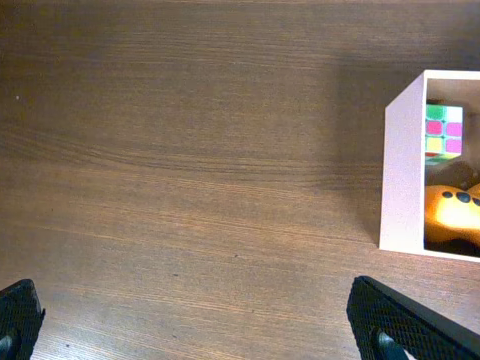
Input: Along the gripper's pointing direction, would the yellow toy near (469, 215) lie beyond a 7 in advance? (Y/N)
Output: Y.
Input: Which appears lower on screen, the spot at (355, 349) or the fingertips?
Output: The spot at (355, 349).
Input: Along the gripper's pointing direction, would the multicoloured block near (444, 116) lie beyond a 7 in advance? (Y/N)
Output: Y.
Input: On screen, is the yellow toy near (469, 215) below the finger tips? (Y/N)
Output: N.
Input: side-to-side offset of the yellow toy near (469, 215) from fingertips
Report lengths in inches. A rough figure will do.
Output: Right 11 in.
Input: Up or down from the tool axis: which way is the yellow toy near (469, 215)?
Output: Down.
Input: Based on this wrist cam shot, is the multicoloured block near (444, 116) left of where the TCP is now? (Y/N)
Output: N.
